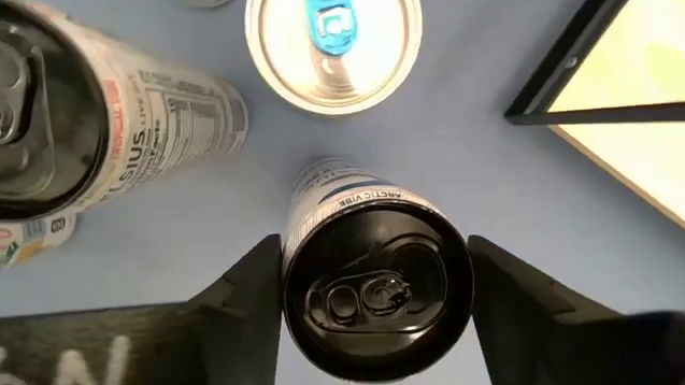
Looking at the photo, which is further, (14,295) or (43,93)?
(14,295)

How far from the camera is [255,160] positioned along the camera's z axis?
0.777 feet

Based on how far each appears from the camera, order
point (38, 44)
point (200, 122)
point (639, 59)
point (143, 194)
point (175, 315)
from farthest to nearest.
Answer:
1. point (143, 194)
2. point (639, 59)
3. point (200, 122)
4. point (38, 44)
5. point (175, 315)

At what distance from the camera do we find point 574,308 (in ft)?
0.211

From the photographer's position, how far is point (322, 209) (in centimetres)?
9.3

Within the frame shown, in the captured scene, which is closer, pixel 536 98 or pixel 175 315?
pixel 175 315

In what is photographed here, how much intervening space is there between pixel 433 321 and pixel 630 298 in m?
0.257

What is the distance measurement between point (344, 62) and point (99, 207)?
221mm

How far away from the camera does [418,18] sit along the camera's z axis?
0.103 m

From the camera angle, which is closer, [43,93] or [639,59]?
[43,93]

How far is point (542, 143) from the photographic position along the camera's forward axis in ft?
0.777

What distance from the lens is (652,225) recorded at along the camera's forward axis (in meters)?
0.247

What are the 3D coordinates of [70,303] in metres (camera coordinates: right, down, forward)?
(-0.198, 0.081, 0.252)

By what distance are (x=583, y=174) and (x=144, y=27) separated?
0.308 metres

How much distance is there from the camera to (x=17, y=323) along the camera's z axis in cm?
3.5

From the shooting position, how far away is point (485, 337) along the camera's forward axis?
91 millimetres

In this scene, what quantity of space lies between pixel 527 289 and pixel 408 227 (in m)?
0.030

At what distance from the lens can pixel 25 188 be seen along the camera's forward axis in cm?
9.0

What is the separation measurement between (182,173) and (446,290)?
203 mm

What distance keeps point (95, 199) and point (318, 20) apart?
8.2 centimetres

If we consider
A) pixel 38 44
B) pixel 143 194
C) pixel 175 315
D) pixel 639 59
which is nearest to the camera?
pixel 175 315

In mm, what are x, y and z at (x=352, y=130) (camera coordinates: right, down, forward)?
(7, -42, 235)

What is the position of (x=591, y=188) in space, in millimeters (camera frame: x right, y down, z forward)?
(176, -3, 242)
